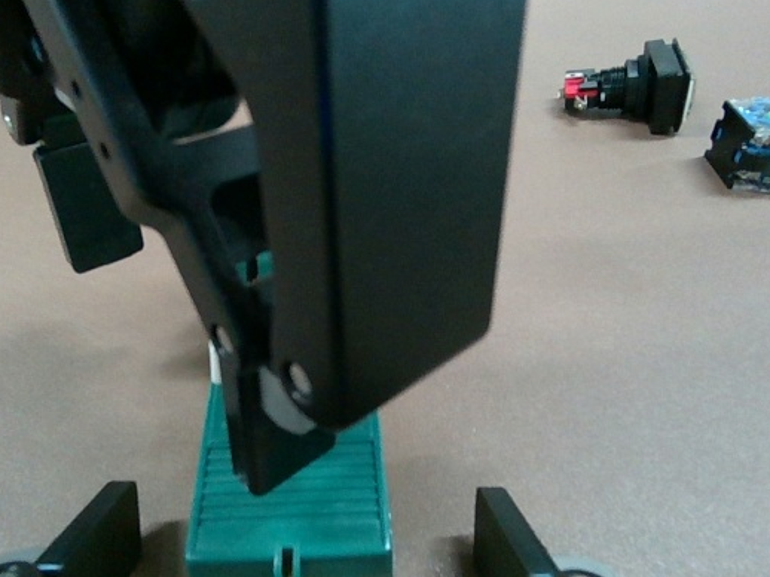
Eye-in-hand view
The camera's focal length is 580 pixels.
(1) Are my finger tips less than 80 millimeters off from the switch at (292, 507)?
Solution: yes
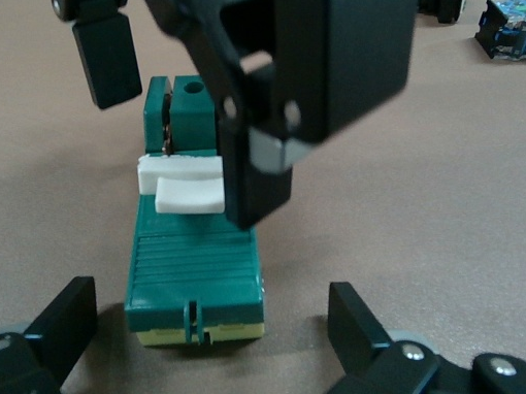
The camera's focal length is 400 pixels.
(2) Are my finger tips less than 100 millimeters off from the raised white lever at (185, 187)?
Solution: yes
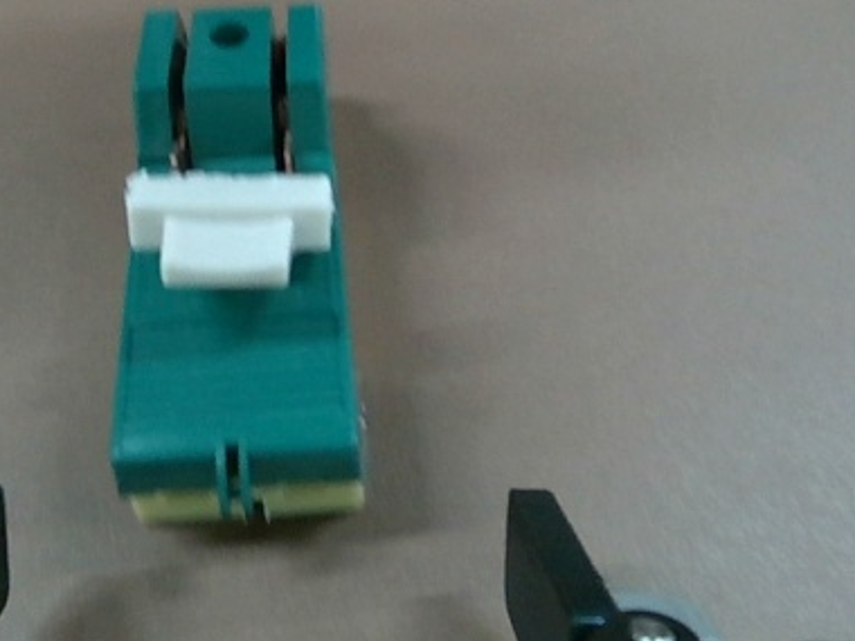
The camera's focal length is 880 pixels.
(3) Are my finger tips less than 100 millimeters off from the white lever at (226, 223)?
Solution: yes
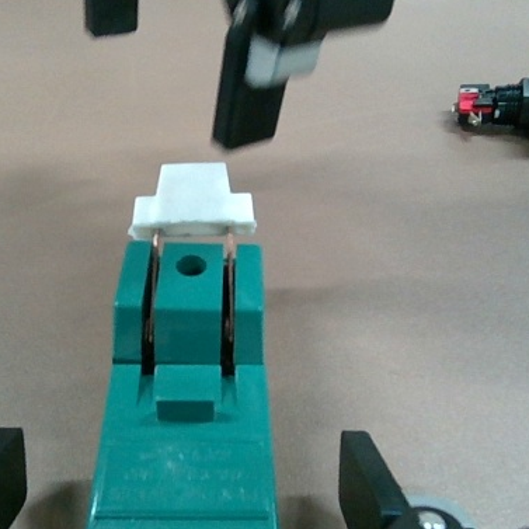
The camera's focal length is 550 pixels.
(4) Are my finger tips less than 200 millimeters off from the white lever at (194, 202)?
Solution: yes
